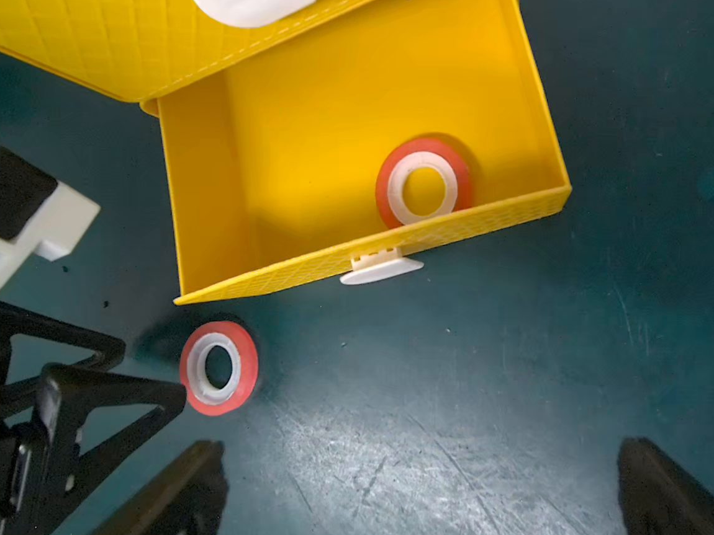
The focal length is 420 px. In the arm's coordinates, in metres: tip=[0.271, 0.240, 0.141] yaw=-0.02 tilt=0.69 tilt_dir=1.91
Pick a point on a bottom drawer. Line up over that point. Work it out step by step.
Bottom drawer: at (280, 134)
Spot straight below the gripper: (480, 383)
Offset right in the image ≈ -0.122 m
Offset up in the image ≈ 0.138 m
Image right, in the arm's axes = (cos(yaw), sin(yaw)) = (cos(-0.02), sin(-0.02)) = (1.000, -0.020)
Image up, in the arm's axes = (-sin(yaw), cos(yaw)) = (0.020, 1.000)
Move = offset right × image right + offset up × image up = -0.122 × (1.000, -0.020) + 0.138 × (0.020, 1.000) = (-0.119, 0.140) m
Goal = tip + move = (0.271, 0.240) + (-0.119, 0.140) = (0.152, 0.380) m
Length of the move = √((-0.119)² + 0.140²) = 0.184 m
Lined up before moving (within 0.02 m)? 0.184 ≥ 0.02, so no
